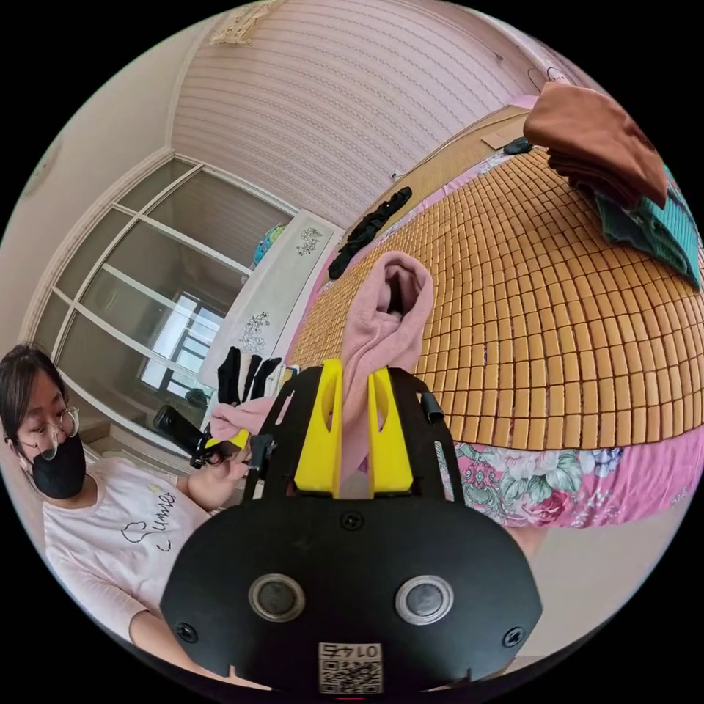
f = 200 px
### Quick one: depth of pixel 309,318? (Unit: metres)
1.43 metres.

### Quick one: depth of pixel 285,337? (Unit: metres)
1.53 metres.

### Quick one: depth of pixel 447,524? (Unit: metres)
0.04 metres.

